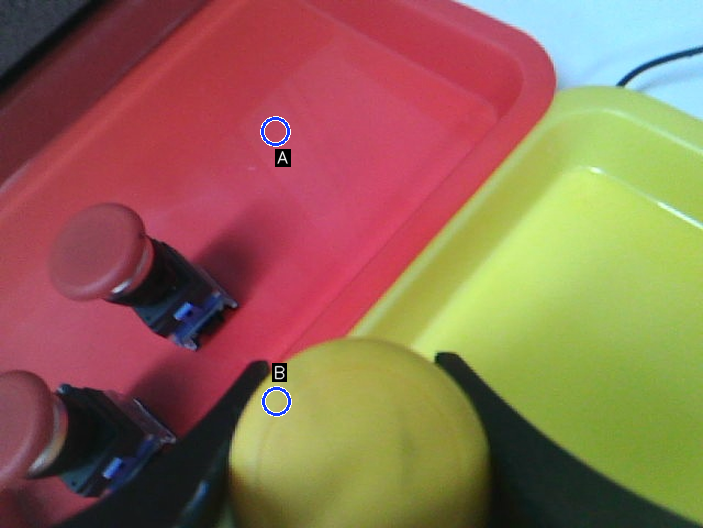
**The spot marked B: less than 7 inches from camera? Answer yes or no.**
yes

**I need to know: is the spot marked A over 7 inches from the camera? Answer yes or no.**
yes

